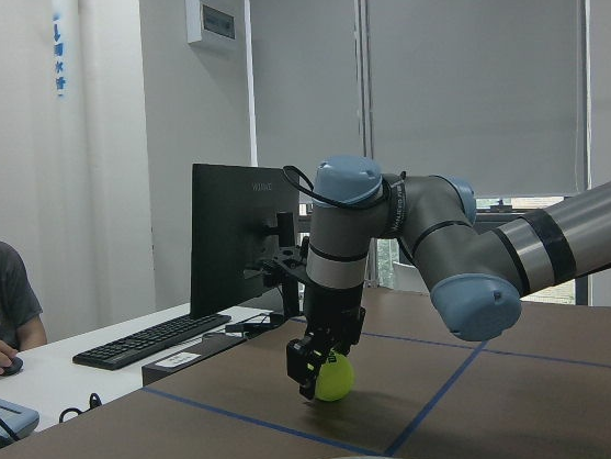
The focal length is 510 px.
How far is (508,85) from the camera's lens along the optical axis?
2.261 meters

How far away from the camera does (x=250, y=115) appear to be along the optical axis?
290.5 centimetres

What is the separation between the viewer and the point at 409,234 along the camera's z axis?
57.0 centimetres

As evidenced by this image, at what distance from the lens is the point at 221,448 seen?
0.586m

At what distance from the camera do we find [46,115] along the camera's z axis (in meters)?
2.475

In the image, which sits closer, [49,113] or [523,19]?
[523,19]

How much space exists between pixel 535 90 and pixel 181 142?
1.636 meters

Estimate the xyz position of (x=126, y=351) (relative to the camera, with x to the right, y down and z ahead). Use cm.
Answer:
(-42.3, 29.0, 121.2)

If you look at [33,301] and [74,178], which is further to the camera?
[74,178]

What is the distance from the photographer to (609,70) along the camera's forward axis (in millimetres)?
2023

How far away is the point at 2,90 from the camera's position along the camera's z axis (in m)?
2.316

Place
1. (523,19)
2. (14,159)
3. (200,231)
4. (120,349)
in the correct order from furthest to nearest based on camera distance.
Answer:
(14,159), (523,19), (120,349), (200,231)

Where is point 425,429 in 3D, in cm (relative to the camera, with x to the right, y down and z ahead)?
(14.2, 23.8, 61.1)

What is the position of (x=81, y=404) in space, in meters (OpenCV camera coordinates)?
(-0.418, 0.327, 0.956)

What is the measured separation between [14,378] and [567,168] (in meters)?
2.148

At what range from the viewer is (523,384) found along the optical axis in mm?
730

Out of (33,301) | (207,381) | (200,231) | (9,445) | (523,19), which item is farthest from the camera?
(523,19)

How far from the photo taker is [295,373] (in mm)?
648

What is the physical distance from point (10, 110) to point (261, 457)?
2360mm

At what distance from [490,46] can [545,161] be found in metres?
0.573

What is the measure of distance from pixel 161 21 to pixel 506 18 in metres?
1.563

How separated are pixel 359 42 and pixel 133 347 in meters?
0.963

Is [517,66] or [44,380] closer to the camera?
[44,380]
